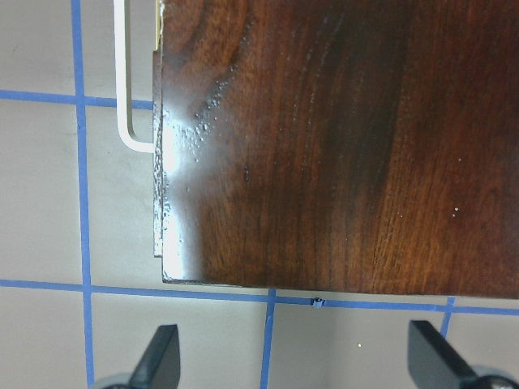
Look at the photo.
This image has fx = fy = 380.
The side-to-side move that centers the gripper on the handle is 11 cm to the left.
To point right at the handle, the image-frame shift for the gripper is up.
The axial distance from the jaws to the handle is 13 cm.
